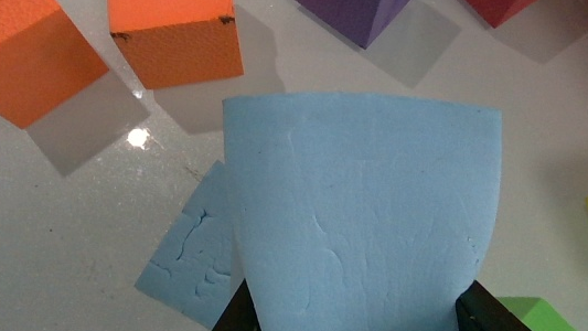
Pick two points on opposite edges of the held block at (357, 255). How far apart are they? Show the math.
Real size ≈ 4.6 cm
Edge pixels: (239, 255), (484, 255)
Size in the image = 484 - 239 = 245 px
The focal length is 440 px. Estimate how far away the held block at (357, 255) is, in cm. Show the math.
Distance from the camera = focal length · real size / size in the image = 440 · 4.6 / 245 = 8.3 cm
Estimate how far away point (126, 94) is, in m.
0.262
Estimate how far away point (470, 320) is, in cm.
7.7
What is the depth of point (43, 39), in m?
0.212
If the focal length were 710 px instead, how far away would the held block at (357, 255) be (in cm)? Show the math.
Distance from the camera = focal length · real size / size in the image = 710 · 4.6 / 245 = 13.3 cm
